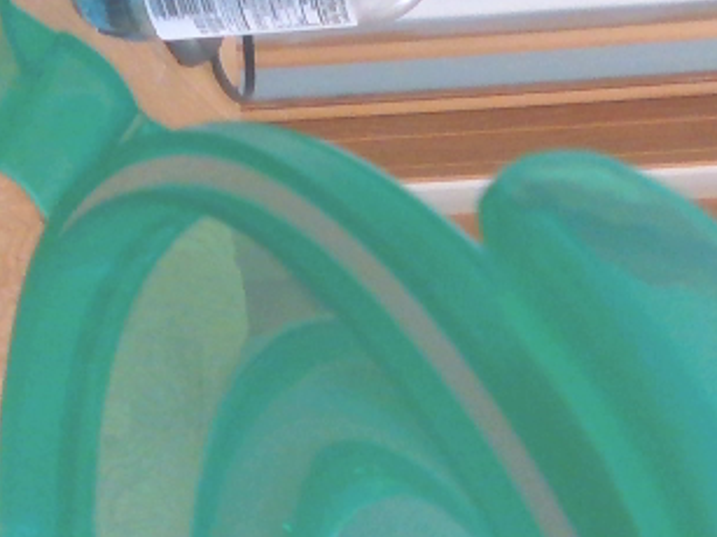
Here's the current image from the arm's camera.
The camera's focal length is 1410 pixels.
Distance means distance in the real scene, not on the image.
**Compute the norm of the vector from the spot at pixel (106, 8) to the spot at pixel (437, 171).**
roughly 164 centimeters

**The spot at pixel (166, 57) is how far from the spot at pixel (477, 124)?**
roughly 149 centimeters

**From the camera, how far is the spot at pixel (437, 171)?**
roughly 227 centimeters

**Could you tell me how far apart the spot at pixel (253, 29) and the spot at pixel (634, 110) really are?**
roughly 162 centimeters

